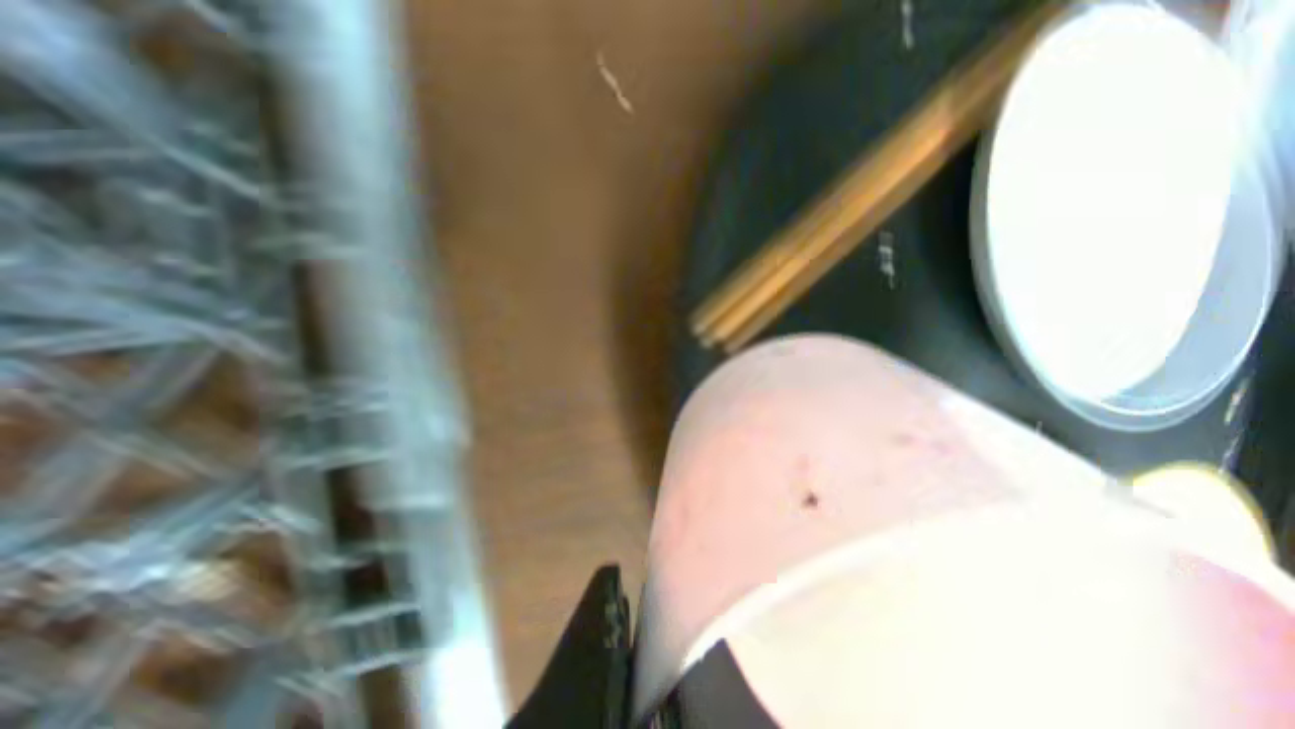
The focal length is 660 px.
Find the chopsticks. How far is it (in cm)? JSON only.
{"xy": [871, 185], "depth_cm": 25.5}
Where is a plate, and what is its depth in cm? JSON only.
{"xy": [1113, 203], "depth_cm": 29.1}
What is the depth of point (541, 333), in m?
0.221
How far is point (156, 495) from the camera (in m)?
0.182
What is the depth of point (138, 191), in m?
0.176
